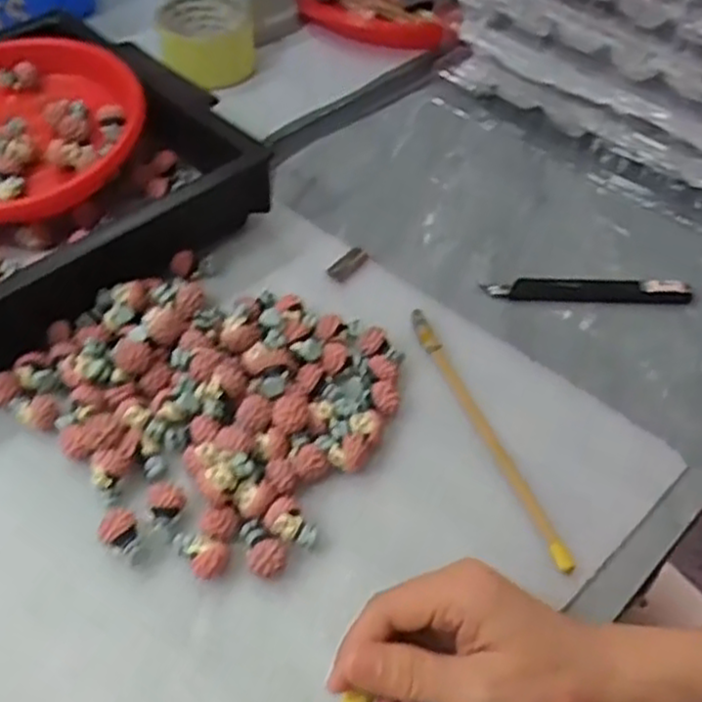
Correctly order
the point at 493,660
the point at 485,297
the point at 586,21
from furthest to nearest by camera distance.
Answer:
the point at 586,21
the point at 485,297
the point at 493,660

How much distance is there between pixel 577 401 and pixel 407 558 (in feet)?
0.48

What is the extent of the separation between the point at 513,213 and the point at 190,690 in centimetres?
39.9

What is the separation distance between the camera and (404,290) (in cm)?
50.4

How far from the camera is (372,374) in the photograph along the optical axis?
17.26 inches

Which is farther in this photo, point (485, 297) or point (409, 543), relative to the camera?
point (485, 297)

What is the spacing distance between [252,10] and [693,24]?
0.39m

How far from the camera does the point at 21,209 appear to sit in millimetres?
503

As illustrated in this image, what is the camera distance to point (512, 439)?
0.42 metres

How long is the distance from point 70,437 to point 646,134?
1.495ft

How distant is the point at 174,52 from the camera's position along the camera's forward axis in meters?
0.66

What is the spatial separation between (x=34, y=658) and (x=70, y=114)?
383 mm

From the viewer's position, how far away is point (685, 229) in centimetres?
55.7

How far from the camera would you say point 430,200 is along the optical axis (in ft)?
1.87

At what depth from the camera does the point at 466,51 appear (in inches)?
24.31

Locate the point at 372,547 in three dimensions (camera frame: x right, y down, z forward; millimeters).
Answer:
(12, 103, 385)

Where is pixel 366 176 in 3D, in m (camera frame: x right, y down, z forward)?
(0.012, -0.141, 0.594)

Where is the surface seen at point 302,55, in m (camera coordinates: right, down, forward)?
(-0.046, -0.280, 0.695)

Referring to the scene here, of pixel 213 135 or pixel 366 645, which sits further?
pixel 213 135

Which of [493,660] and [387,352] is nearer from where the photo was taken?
[493,660]

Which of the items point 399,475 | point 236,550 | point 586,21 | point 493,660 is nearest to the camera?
point 493,660

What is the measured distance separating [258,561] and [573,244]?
32.6cm

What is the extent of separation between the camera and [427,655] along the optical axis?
29.7 centimetres
